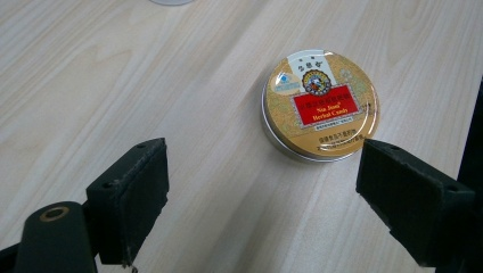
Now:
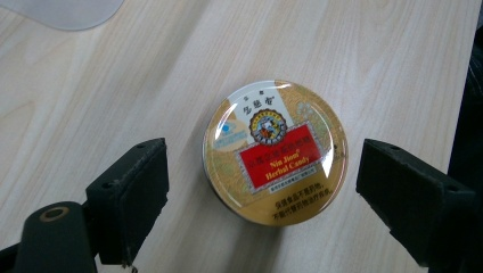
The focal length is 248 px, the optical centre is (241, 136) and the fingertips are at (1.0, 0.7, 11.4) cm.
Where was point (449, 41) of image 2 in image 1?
[466, 49]
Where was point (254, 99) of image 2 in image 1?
[307, 61]
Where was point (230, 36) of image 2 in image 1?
[285, 24]
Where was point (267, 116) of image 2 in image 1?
[316, 75]
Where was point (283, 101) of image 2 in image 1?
[329, 66]
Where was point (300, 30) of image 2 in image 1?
[341, 26]
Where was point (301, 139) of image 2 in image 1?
[342, 95]
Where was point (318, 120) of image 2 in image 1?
[356, 83]
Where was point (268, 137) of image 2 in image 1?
[316, 89]
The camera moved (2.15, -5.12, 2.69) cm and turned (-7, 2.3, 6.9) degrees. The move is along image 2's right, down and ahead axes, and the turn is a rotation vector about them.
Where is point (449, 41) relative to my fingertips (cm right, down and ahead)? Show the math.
Same point in image 1: (466, 49)
Lens distortion: small
With the camera's turn undone = (466, 49) rotated by (7, -2.3, -6.9) degrees = (447, -10)
Parallax in y = -10 - 41 = -51 px
Pixels from centre = -10 - 136 = -146 px
Depth = (focal length * move down - pixels from centre * move ahead) / parallax = (248 * (-5.12) - (-146) * 2.69) / (-51) = (-1269.76 - (-392.74)) / (-51) = -877.02 / (-51) = 17.2 cm
Right of the camera ≈ 14.6 cm
Down from the camera ≈ -6.7 cm
From the fingertips = (right, down, depth) - fingertips = (14.6, -6.7, 17.2) - (1.0, 0.7, 11.4) = (13.6, -7.4, 5.8) cm
Would the fingertips close on that exact spot? no
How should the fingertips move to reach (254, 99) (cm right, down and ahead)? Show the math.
Same point in image 1: (307, 61)
Lens distortion: small
With the camera's turn undone = (307, 61) rotated by (7, -2.3, -6.9) degrees = (288, 20)
Parallax in y = 20 - 99 = -79 px
Pixels from centre = 20 - 136 = -116 px
Depth = (focal length * move down - pixels from centre * move ahead) / parallax = (248 * (-5.12) - (-116) * 2.69) / (-79) = (-1269.76 - (-312.04)) / (-79) = -957.72 / (-79) = 12.1 cm
Right of the camera = (x - centre x) * depth / focal length = (254 - 241) * 12.1 / 248 = 0.6 cm
Down from the camera = (y - centre y) * depth / focal length = (99 - 136) * 12.1 / 248 = -1.8 cm
From the fingertips = (right, down, depth) - fingertips = (0.6, -1.8, 12.1) - (1.0, 0.7, 11.4) = (-0.4, -2.5, 0.7) cm
Would the fingertips close on that exact spot? no
